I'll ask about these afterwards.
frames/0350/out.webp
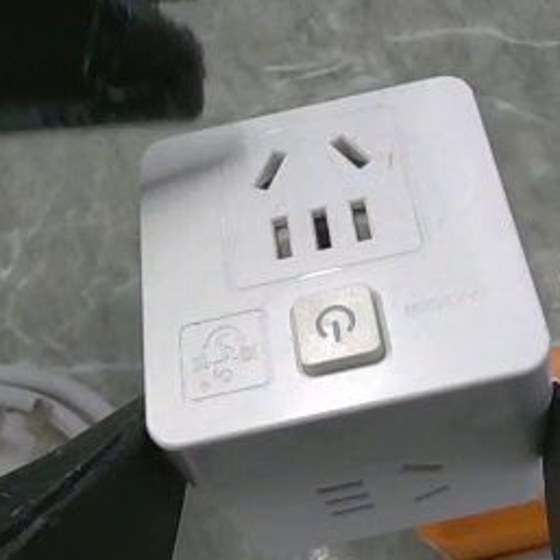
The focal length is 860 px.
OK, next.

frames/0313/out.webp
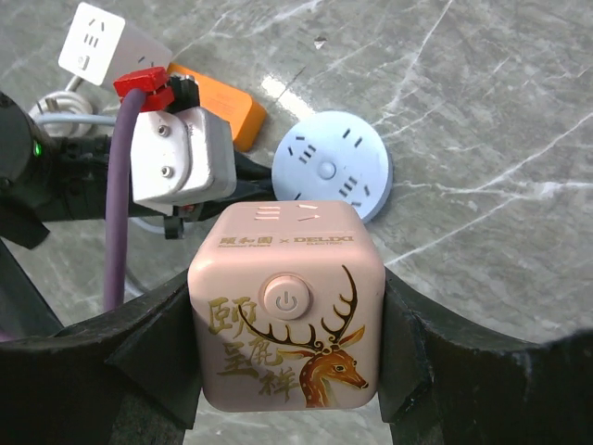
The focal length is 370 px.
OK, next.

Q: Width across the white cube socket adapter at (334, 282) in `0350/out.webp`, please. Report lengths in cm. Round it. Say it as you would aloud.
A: six centimetres
